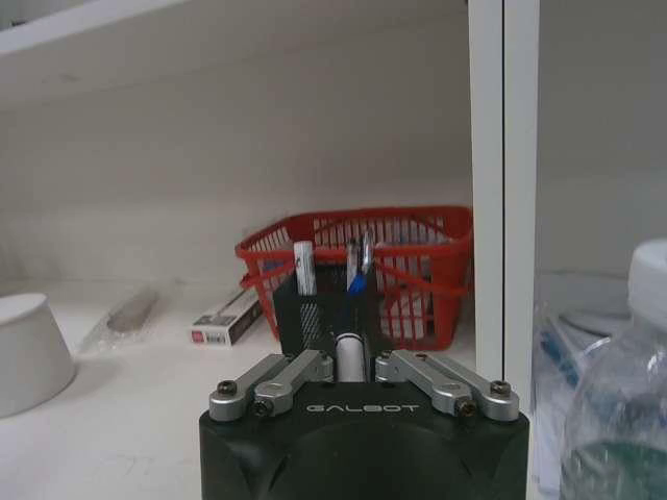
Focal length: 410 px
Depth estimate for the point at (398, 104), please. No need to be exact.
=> 490mm
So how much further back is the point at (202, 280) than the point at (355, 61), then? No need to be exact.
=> 201mm
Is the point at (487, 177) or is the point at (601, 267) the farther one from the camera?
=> the point at (601, 267)
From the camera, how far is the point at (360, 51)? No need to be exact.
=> 486mm
